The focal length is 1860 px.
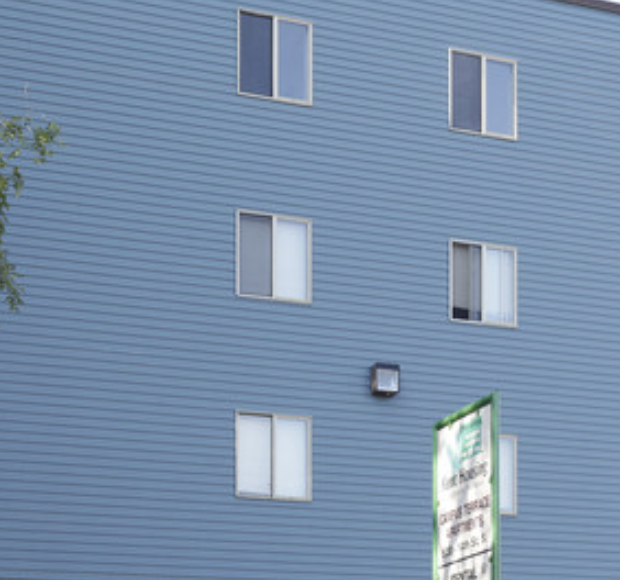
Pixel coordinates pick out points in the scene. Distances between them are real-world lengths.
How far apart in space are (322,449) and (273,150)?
14.4 ft

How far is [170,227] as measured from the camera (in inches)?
1031

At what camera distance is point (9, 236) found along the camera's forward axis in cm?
2507

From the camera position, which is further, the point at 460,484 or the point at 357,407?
the point at 357,407

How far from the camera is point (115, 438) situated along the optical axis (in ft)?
83.0

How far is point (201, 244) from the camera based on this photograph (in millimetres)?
26360

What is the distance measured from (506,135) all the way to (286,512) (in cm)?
696

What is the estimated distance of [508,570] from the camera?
27.5 meters

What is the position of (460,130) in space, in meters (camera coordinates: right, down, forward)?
(2.29, -2.43, 28.47)

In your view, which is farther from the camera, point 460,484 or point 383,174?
point 383,174

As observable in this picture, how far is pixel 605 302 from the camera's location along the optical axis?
1147 inches

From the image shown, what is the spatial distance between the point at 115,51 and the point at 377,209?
458 centimetres

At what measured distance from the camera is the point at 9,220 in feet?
82.4

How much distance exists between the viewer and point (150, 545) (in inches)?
994

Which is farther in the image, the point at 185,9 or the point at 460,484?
the point at 185,9

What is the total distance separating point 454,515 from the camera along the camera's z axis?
16637 mm

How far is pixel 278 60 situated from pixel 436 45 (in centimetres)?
269

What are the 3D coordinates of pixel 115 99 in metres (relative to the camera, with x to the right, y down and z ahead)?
(-2.71, -2.65, 26.00)

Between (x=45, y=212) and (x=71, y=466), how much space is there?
350 centimetres

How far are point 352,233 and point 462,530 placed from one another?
11.5 m

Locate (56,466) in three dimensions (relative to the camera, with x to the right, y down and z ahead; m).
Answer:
(-3.39, 2.36, 24.80)
